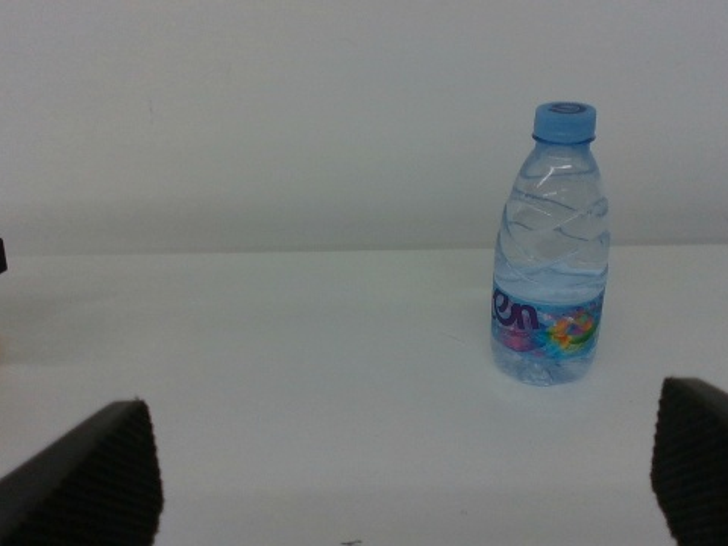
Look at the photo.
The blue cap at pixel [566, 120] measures 3 cm across.
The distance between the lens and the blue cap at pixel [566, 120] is 36 cm.
